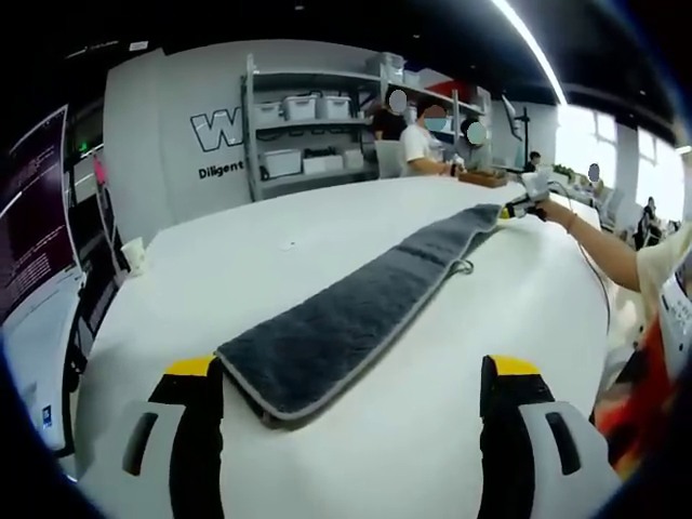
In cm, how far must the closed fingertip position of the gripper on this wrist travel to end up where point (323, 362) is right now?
9.4

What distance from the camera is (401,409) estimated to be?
170 mm

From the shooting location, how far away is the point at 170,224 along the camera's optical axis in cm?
188.5

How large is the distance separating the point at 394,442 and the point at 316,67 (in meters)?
3.27

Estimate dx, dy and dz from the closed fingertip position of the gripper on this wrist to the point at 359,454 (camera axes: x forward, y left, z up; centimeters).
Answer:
(0.9, -1.0, -10.5)

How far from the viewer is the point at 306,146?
2.56m

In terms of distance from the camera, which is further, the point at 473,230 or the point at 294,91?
the point at 294,91

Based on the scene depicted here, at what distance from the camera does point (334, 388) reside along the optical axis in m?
0.18

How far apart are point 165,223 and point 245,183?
1035 millimetres

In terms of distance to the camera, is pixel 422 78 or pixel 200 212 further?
pixel 422 78

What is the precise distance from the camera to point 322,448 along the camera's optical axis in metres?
0.14

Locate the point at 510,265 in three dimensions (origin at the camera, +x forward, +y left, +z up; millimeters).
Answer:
(370, -314, -12)

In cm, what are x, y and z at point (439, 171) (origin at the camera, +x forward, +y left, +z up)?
(141.3, -61.1, 60.4)

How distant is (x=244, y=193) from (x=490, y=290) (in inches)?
103.61

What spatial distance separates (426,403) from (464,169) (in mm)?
1614

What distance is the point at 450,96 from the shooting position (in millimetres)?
3301

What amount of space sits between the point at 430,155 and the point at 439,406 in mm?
1677

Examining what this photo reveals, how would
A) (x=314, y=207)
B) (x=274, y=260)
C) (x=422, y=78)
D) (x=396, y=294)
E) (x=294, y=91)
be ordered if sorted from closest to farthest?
(x=396, y=294)
(x=274, y=260)
(x=314, y=207)
(x=294, y=91)
(x=422, y=78)

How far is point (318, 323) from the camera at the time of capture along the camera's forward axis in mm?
247

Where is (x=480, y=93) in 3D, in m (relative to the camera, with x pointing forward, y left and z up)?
(3.320, -2.761, 3.517)

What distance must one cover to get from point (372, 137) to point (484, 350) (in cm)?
317.6

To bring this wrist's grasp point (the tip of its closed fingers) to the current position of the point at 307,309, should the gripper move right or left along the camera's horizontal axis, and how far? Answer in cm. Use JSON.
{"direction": "left", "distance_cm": 4.9}

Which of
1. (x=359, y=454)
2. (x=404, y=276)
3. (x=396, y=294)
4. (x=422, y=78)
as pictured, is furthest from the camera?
(x=422, y=78)

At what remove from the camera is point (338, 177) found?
283.9 centimetres

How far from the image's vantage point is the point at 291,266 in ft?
1.37

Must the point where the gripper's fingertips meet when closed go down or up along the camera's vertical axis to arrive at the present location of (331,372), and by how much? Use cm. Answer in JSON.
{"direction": "down", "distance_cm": 5.4}

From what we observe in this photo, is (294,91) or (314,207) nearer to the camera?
(314,207)
